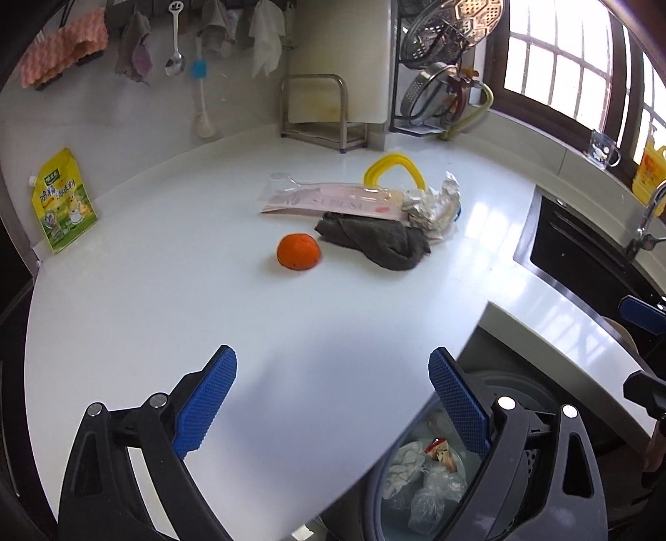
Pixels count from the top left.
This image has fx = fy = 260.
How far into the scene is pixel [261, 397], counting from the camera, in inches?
It's 6 inches away.

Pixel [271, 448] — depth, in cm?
Estimated at 13 centimeters.

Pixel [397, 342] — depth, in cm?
It's roughly 19 centimeters from the lens.

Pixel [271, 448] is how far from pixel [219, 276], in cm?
Approximately 16 centimeters.

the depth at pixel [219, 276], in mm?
I'd say 232 millimeters.

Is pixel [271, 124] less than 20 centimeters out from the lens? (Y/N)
N.

